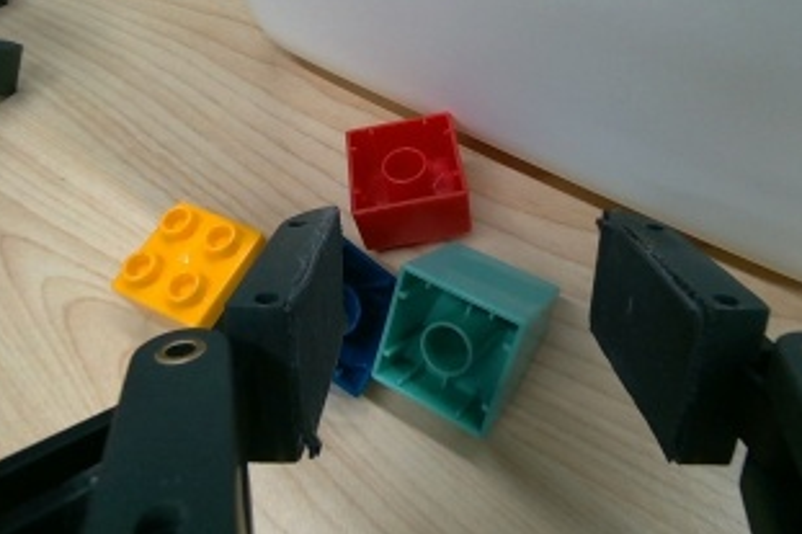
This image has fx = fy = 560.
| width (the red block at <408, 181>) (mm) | 31 |
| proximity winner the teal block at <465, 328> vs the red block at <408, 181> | teal block |
